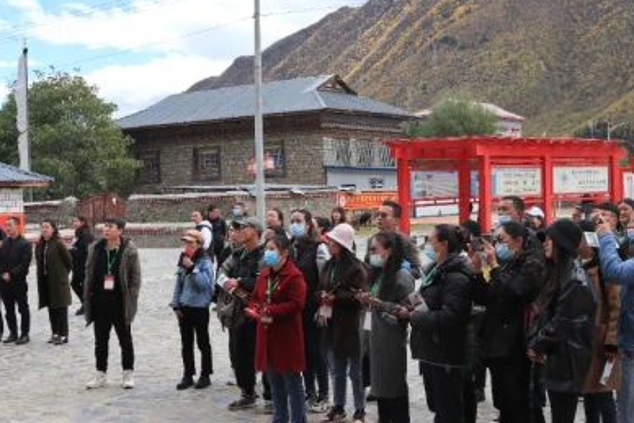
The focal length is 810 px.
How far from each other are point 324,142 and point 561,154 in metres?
25.4

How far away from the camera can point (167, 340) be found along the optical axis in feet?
37.1

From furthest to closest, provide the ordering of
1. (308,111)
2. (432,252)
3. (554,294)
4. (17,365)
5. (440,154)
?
(308,111) > (440,154) > (17,365) > (432,252) > (554,294)

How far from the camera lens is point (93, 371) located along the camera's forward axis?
9279mm

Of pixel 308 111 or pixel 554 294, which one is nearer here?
pixel 554 294

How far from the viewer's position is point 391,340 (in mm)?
6037

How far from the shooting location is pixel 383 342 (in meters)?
6.06

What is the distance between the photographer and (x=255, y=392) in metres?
7.87

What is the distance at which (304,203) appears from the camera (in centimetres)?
3547

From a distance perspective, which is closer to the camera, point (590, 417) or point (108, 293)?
point (590, 417)

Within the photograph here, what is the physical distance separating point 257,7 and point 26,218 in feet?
65.1

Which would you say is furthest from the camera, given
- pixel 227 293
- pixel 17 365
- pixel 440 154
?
pixel 440 154

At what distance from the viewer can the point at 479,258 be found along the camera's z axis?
5.65 meters

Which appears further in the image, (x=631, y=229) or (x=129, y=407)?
(x=129, y=407)

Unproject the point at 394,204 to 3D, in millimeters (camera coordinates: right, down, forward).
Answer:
(621, -52, 6503)

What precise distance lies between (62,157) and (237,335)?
3395 centimetres

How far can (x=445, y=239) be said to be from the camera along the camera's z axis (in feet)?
17.8

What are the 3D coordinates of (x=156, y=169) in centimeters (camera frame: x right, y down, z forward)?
(-937, -247, 4734)

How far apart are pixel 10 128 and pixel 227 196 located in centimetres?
1400

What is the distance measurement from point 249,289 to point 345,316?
3.60 feet

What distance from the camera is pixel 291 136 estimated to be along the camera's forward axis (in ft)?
140

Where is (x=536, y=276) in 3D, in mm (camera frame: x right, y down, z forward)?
(1319, 392, 4884)

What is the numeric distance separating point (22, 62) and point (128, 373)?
3114 cm
